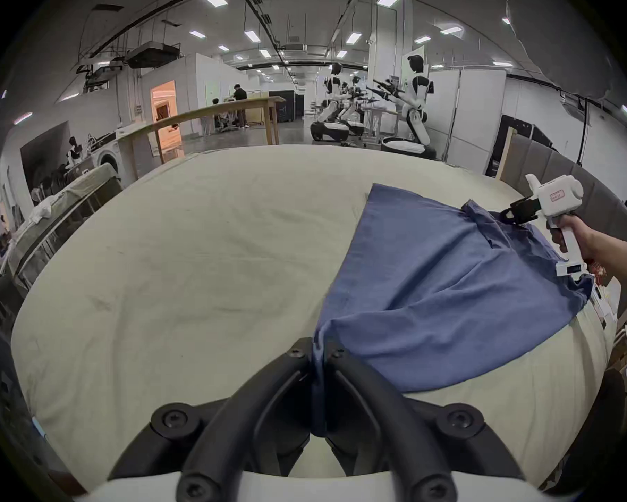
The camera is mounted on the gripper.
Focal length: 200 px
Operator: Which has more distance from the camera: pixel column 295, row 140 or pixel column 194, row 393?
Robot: pixel column 295, row 140
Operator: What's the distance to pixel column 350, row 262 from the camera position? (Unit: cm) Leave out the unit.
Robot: 23.6
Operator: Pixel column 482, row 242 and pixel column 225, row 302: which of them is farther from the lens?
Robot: pixel column 482, row 242
